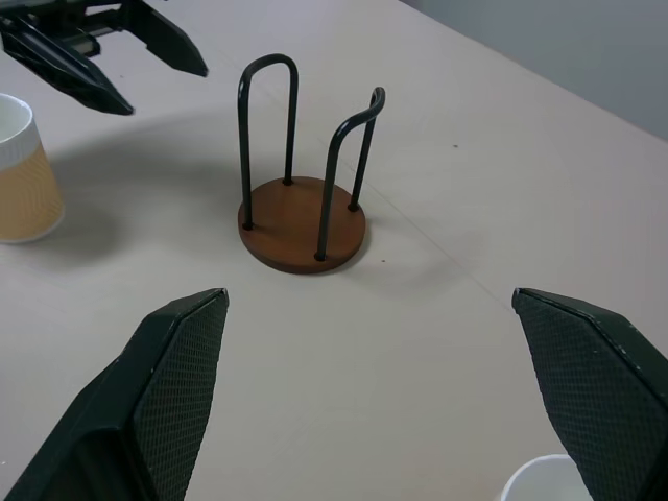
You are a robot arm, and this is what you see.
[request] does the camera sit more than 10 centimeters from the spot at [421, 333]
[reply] Yep
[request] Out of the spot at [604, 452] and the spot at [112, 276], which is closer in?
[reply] The spot at [604, 452]
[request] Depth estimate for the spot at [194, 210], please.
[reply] ~33.7 centimeters
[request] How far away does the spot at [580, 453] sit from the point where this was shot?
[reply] ~7.6 centimeters
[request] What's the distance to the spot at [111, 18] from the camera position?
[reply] ~28.0 centimeters
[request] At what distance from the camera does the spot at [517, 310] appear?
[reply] ~10.3 centimeters
